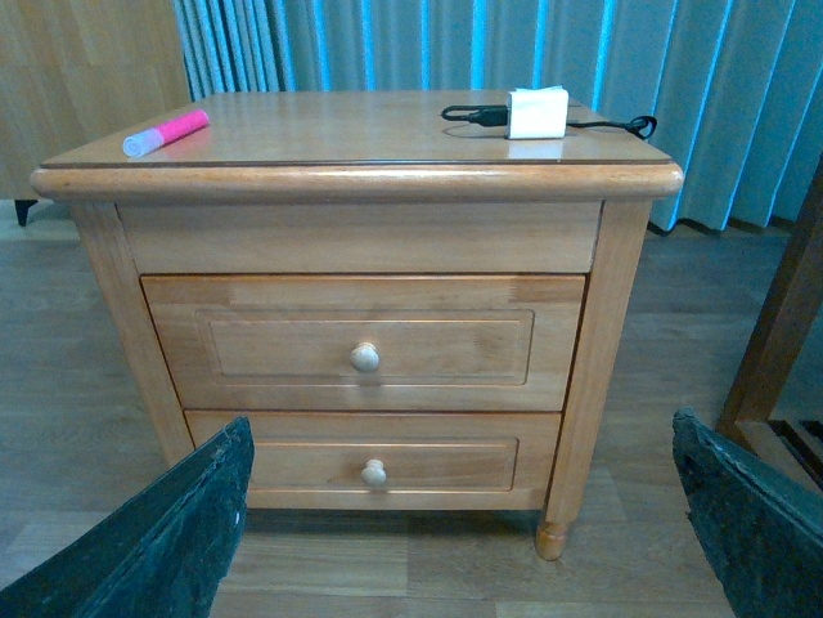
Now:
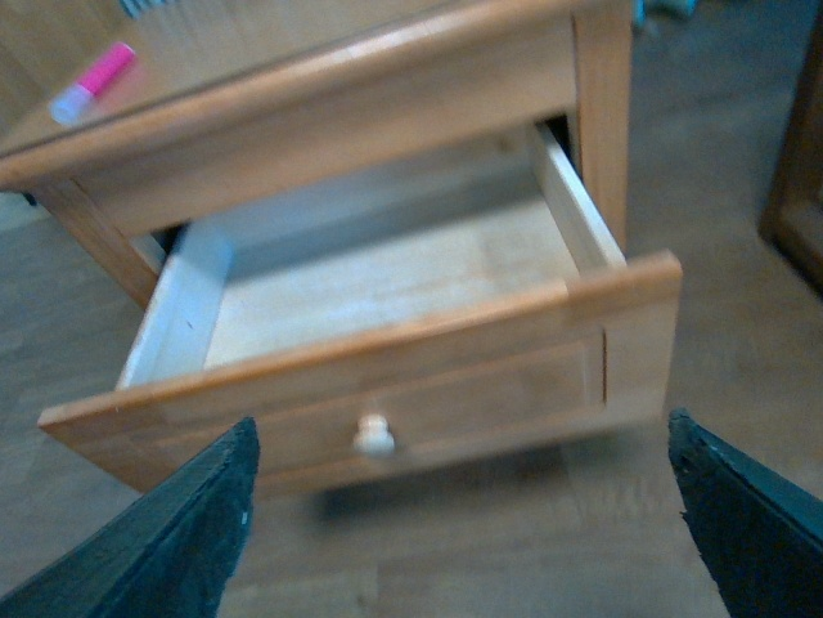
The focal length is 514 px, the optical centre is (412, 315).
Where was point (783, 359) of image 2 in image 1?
hidden
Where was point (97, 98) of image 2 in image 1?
[167, 146]
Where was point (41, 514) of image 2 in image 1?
out of view
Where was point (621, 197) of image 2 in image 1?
[609, 365]
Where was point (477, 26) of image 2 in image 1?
[524, 184]
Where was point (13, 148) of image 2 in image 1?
[73, 162]
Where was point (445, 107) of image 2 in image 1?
[477, 242]
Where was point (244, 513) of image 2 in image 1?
on the gripper
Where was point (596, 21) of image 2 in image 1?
[620, 210]
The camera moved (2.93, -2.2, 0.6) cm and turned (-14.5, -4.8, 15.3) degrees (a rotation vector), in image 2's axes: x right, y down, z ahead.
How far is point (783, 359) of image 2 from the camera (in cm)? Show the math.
Same point in image 1: hidden, so can't triangulate
Depth by eye ≈ 62.1 cm
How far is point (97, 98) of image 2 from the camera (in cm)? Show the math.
Same point in image 1: (167, 146)
Lens distortion: small
Corrected for the turn = (167, 146) rotated by (14.5, 4.8, -15.3) degrees = (140, 72)
Disparity in x = 140 - 97 = 43 px
Pixels from centre = 140 - 412 = -272 px
Depth = (focal length · move right - pixels from centre · move ahead) / disparity = (514 · 2.93 - (-272) · 0.6) / 43 = (1506.02 - (-163.2)) / 43 = 1669.22 / 43 = 38.8 cm
